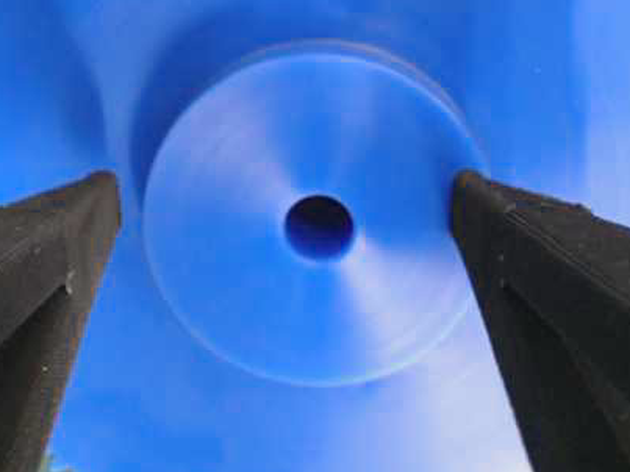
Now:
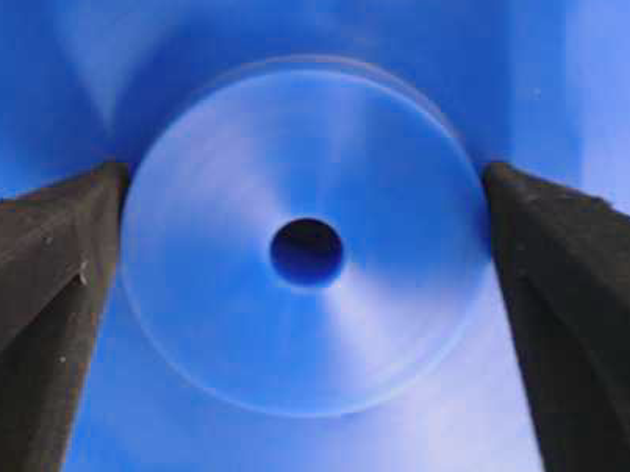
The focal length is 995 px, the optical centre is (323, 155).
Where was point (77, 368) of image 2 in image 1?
moved
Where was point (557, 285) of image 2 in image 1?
on the gripper
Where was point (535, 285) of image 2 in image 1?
on the gripper
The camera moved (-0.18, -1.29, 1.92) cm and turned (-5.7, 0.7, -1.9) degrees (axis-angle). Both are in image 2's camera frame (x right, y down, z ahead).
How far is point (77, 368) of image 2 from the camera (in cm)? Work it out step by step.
Match in image 1: it moved, so can't triangulate
Depth ≈ 14.5 cm
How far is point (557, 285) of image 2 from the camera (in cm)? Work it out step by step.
Match in image 1: it moves with the camera, so can't triangulate
Depth ≈ 12.2 cm
